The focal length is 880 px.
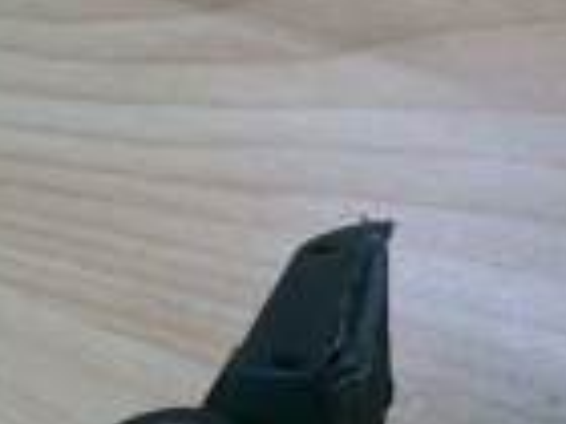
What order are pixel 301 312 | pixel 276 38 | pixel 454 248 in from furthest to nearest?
pixel 276 38
pixel 454 248
pixel 301 312

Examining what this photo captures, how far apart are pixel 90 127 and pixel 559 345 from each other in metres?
0.106

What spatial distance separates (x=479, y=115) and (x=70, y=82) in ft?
0.292

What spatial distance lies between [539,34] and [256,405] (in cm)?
11.2

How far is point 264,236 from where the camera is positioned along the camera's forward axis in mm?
158

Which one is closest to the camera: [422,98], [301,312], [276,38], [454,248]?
[301,312]

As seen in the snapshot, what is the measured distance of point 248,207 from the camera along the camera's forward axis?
162 mm

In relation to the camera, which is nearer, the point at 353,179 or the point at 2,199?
the point at 353,179

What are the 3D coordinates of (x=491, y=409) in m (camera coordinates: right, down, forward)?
(0.030, 0.029, 0.125)

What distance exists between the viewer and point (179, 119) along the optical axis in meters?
0.181

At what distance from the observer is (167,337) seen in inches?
6.03

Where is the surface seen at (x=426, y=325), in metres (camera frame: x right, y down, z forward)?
(0.023, 0.018, 0.137)

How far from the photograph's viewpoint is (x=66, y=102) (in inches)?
7.70

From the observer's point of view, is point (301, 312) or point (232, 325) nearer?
point (301, 312)

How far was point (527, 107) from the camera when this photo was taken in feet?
0.501

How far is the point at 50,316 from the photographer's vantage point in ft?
0.542

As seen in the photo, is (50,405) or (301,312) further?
(50,405)

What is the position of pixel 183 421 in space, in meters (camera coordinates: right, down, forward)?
(-0.008, 0.017, 0.075)

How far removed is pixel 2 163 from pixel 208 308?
0.063 metres

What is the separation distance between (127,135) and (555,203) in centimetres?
8.7

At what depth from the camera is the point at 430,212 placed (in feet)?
0.485

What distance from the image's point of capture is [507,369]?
12.7 cm
